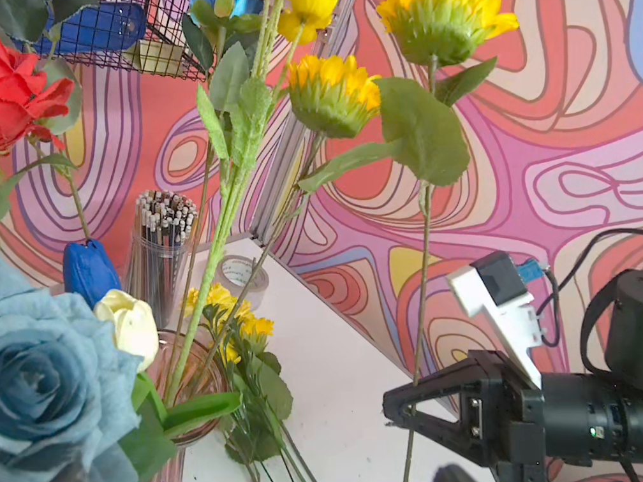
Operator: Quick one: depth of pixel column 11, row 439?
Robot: The camera is 102 millimeters from pixel column 11, row 439.
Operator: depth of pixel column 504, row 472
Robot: Pixel column 504, row 472 sits about 323 millimeters away.
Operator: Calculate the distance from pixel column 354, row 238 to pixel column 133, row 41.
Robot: The distance is about 585 millimeters.
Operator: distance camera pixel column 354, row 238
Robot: Estimated at 886 millimeters.
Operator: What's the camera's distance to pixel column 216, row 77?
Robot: Depth: 338 millimeters.
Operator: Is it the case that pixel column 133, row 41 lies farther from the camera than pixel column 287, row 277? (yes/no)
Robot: no
